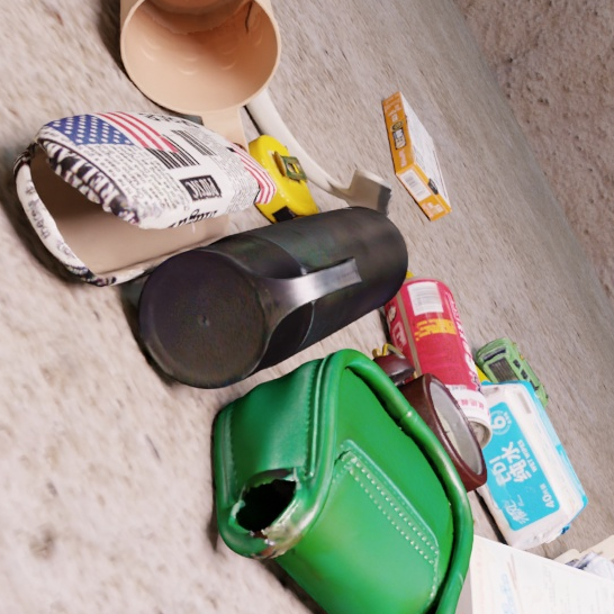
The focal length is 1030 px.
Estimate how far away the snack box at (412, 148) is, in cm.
111.3
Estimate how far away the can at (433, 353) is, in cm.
73.9
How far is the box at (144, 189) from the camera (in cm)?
45.2
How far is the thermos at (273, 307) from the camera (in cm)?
53.9
